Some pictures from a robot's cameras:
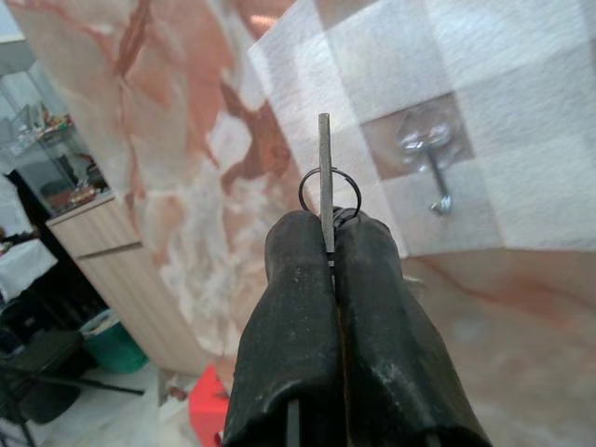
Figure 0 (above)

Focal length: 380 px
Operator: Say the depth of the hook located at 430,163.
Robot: 13.9 centimetres.
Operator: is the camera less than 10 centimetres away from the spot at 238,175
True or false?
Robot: False.
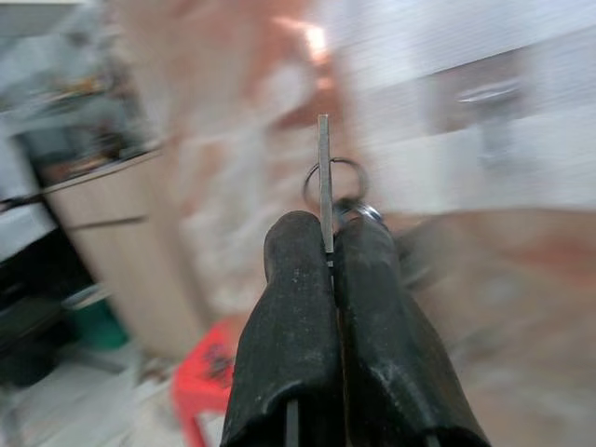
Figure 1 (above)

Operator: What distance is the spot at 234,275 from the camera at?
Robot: 26.3 centimetres.
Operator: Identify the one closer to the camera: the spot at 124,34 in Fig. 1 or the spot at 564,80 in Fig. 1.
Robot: The spot at 564,80 in Fig. 1.
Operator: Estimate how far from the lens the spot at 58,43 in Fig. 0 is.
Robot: 21.8 centimetres.
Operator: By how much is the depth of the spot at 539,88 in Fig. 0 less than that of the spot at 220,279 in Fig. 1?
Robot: 16.2 centimetres.
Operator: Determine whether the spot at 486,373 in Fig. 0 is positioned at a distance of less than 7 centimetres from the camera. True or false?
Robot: False.
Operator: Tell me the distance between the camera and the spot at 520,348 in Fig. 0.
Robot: 15.9 centimetres.
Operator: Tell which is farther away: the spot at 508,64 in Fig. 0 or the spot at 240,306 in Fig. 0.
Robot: The spot at 240,306 in Fig. 0.
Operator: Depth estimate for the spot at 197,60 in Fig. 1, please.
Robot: 20.7 centimetres.
